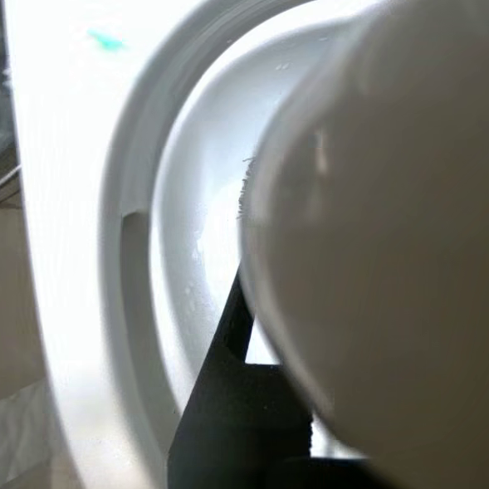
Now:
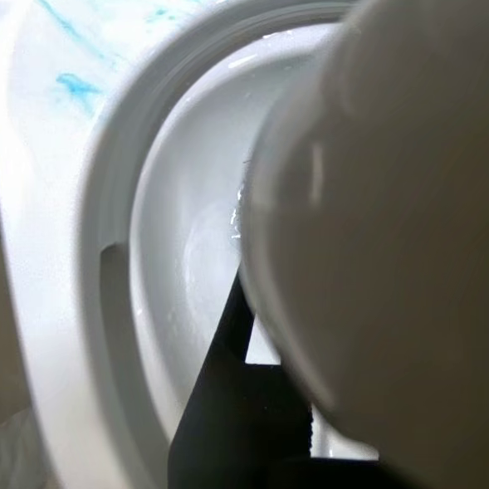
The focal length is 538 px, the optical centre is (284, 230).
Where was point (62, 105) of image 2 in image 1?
[94, 60]
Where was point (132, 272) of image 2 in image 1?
[152, 244]
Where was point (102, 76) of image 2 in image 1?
[139, 31]
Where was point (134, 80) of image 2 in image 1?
[168, 40]
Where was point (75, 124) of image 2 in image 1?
[104, 82]
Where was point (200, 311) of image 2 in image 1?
[217, 287]
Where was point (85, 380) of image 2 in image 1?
[101, 348]
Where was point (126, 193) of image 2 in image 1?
[152, 160]
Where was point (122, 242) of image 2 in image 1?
[144, 211]
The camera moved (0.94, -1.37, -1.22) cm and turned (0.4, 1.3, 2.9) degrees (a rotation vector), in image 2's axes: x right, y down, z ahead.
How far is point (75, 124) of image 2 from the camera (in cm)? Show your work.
Same point in image 1: (104, 82)
Lens distortion: small
Corrected for the turn = (104, 82) rotated by (-0.4, -1.3, -2.9) degrees = (83, 95)
Disparity in y = 95 - 124 = -29 px
Pixels from centre = 95 - 230 = -135 px
Depth = (focal length * move down - pixels from centre * move ahead) / disparity = (538 * (-1.37) - (-135) * (-1.22)) / (-29) = (-737.06 - 164.7) / (-29) = -901.76 / (-29) = 31.1 cm
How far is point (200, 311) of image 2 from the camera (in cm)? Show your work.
Same point in image 1: (217, 287)
Lens distortion: small
Corrected for the turn = (217, 287) rotated by (-0.4, -1.3, -2.9) degrees = (208, 295)
Disparity in y = 295 - 311 = -16 px
Pixels from centre = 295 - 230 = 65 px
Depth = (focal length * move down - pixels from centre * move ahead) / disparity = (538 * (-1.37) - 65 * (-1.22)) / (-16) = (-737.06 - (-79.3)) / (-16) = -657.76 / (-16) = 41.1 cm
